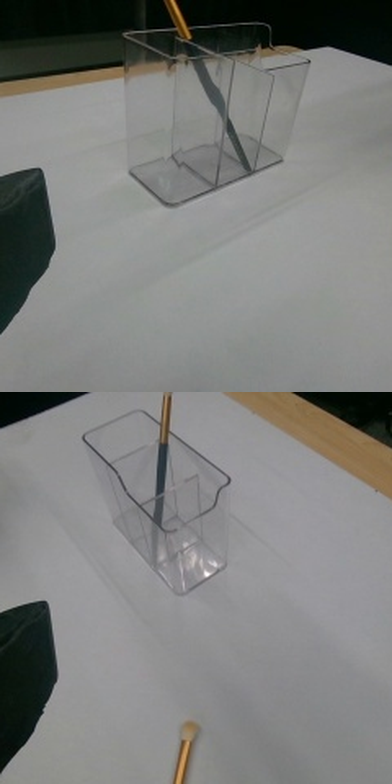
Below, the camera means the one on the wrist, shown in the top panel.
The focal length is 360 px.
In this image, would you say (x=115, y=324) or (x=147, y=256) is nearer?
(x=115, y=324)

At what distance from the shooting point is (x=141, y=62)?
0.224m

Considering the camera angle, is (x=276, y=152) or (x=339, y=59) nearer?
(x=276, y=152)

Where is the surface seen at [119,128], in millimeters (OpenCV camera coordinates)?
(-76, -68, 356)

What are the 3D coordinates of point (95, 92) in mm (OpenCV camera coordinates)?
(-121, -125, 431)

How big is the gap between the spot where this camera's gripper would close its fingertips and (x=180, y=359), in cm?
9.7

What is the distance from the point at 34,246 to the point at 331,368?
14.7 cm

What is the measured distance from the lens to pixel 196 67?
206 millimetres

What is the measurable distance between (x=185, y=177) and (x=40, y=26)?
1679mm

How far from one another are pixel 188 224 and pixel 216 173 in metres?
0.045

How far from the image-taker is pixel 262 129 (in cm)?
26.9

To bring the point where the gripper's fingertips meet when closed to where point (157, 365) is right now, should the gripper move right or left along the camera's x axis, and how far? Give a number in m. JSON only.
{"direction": "left", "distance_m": 0.024}

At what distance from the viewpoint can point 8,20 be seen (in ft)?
4.953

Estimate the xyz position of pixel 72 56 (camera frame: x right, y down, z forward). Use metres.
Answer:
(-0.587, -0.665, 1.693)

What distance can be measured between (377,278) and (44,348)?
0.613 feet

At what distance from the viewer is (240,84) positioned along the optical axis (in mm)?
227

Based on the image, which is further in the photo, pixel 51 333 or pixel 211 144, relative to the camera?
pixel 211 144

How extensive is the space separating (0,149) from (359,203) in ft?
0.991

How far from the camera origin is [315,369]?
0.162 metres

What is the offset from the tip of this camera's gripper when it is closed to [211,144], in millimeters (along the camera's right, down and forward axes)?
(4, -31, 135)

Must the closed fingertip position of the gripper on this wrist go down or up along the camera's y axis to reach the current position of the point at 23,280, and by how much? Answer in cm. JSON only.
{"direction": "down", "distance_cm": 2.2}

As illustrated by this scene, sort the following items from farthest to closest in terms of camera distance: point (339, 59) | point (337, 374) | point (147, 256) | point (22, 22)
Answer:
point (22, 22)
point (339, 59)
point (147, 256)
point (337, 374)

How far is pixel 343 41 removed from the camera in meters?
1.056

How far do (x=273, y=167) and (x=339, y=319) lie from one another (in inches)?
6.12

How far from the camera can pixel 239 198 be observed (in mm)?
270

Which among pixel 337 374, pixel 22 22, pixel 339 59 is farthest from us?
pixel 22 22

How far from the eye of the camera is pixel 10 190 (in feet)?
0.239
